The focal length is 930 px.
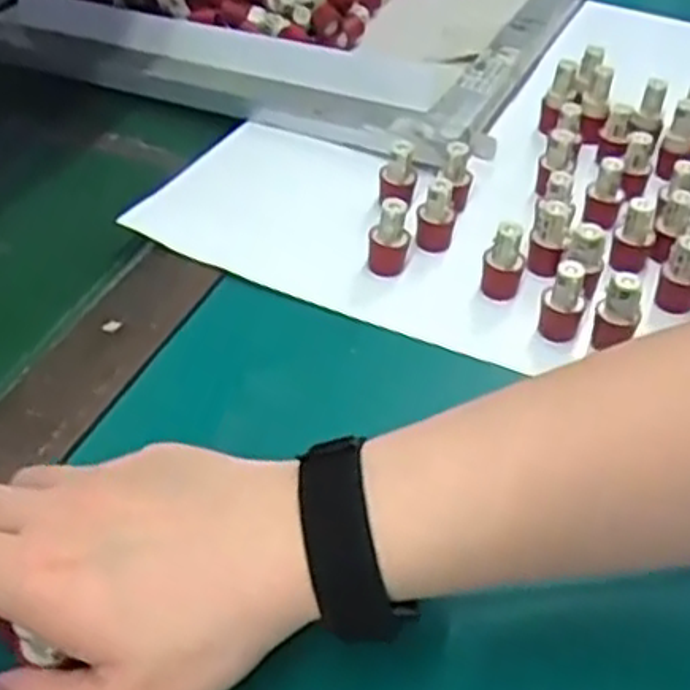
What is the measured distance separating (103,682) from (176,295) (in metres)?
0.248

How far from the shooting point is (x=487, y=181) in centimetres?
60.3

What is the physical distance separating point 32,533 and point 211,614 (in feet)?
0.234

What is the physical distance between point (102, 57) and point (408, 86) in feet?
0.783

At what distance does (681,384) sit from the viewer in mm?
294

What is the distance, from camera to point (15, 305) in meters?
0.537

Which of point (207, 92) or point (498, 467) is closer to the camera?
point (498, 467)

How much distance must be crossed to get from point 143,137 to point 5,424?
0.285m

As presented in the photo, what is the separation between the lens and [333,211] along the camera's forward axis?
0.570 meters

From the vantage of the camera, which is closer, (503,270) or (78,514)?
(78,514)

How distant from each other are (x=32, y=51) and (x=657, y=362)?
1.921 feet

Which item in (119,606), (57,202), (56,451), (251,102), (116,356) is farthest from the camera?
(251,102)

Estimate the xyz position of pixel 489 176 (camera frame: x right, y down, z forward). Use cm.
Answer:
(9.5, -11.0, 60.4)

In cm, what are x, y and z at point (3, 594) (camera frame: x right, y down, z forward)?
(-11.2, 8.2, 31.1)

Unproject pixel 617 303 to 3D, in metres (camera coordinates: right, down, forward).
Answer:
(0.138, -0.021, 0.467)

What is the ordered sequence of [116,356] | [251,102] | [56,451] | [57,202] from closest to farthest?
[56,451] < [116,356] < [57,202] < [251,102]

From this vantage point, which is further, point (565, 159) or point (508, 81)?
point (508, 81)

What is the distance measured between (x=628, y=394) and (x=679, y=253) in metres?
0.224

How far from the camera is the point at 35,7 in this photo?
28.70 inches

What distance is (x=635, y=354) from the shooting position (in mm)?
309

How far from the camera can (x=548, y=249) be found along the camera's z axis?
0.522 metres

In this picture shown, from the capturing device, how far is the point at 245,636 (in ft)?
0.967

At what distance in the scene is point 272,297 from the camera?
0.508 meters
